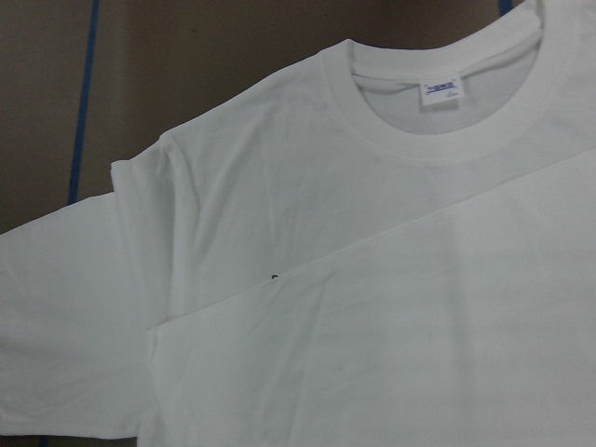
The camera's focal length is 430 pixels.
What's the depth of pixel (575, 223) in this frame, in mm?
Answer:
292 mm.
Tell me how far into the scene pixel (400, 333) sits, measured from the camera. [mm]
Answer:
306 mm.
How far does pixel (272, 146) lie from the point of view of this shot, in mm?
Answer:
368 mm.
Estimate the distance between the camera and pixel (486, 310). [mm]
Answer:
295 mm.
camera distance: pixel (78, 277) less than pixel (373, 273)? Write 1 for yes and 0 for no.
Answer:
0
